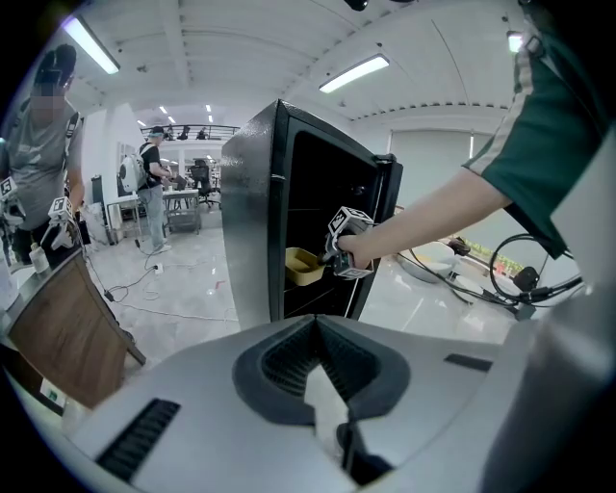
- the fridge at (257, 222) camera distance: 23 centimetres.
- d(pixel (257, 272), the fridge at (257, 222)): 10 centimetres.
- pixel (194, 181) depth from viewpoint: 255 centimetres.
